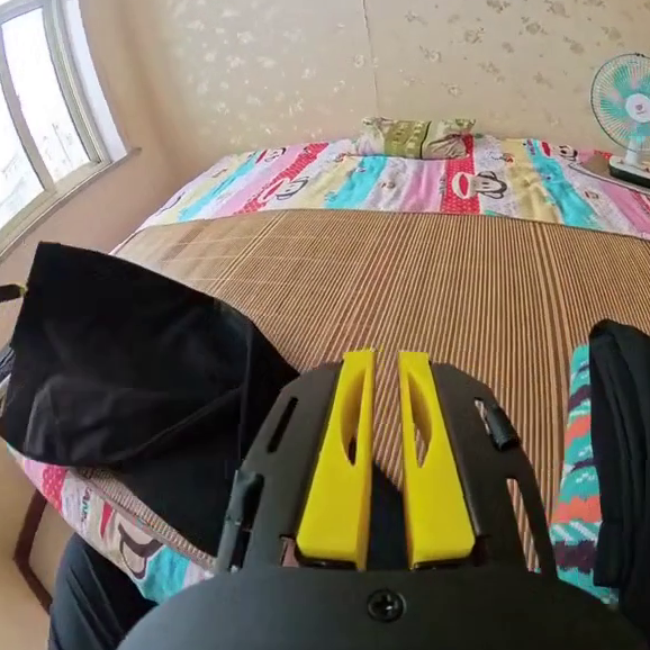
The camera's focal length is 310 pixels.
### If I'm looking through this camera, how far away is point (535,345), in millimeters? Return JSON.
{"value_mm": 375}

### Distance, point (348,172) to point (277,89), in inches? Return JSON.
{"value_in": 27.3}

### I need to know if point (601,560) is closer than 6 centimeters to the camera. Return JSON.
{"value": false}

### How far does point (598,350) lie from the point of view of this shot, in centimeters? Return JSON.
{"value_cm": 25.9}

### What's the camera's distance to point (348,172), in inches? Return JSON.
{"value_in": 38.9}

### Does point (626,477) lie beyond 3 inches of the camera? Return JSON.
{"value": true}

